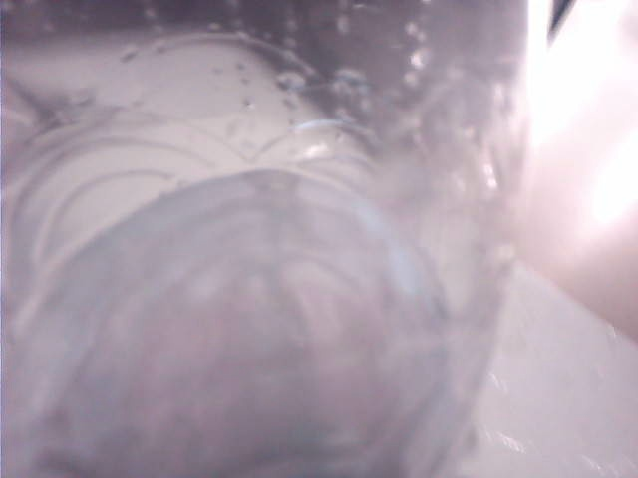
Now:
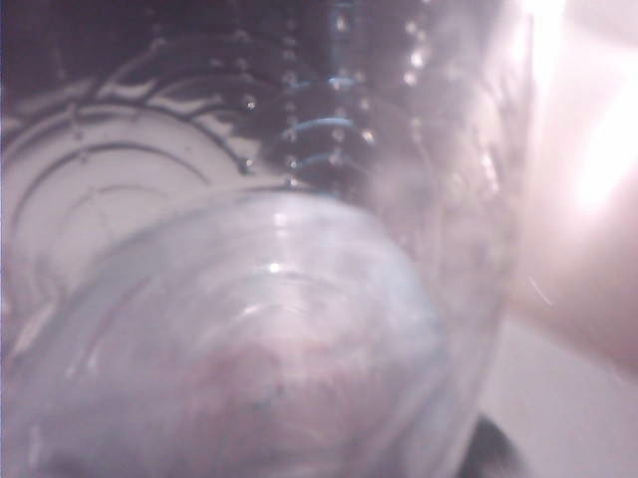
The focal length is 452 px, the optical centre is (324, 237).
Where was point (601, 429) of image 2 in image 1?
[570, 378]
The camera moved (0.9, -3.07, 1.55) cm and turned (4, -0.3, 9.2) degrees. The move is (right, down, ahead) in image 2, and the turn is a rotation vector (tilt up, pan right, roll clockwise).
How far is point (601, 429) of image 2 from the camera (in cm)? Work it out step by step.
Same point in image 1: (570, 378)
Lens distortion: small
With the camera's turn undone = (570, 378) rotated by (-4, 0.3, -9.2) degrees = (601, 371)
Disparity in y = 371 - 429 = -58 px
Pixels from centre = 371 - 237 = 134 px
Depth = (focal length × move down - pixels from centre × move ahead) / disparity = (452 × (-3.07) - 134 × 1.55) / (-58) = (-1387.64 - 207.7) / (-58) = -1595.34 / (-58) = 27.5 cm
